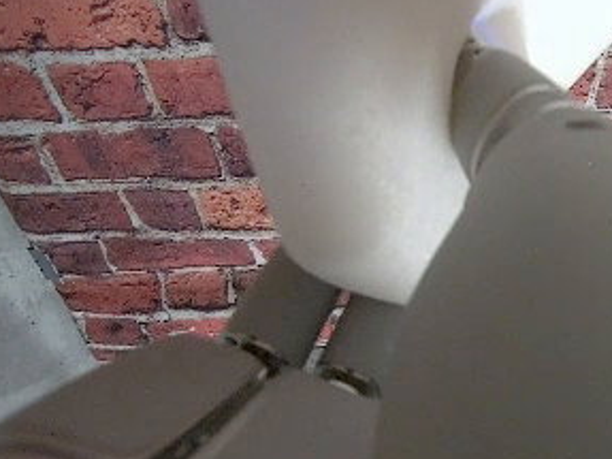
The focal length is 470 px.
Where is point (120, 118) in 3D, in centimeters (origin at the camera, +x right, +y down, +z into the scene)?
(-18.7, -10.7, 62.8)

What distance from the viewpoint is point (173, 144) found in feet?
2.08

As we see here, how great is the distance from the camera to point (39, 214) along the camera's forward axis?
2.407 feet

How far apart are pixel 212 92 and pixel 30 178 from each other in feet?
0.84

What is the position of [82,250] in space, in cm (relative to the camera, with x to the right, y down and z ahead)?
(-27.7, 3.3, 75.5)

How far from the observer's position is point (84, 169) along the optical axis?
0.68 meters

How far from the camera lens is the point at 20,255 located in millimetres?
797

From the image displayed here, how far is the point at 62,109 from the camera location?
63.6 centimetres

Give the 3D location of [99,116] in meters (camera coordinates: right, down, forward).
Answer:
(-0.208, -0.108, 0.632)

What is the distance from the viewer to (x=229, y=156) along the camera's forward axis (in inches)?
24.60

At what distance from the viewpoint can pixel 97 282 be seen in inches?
30.94

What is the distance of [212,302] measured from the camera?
76.5cm

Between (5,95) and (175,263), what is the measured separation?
23.4 centimetres

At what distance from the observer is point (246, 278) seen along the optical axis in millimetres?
727
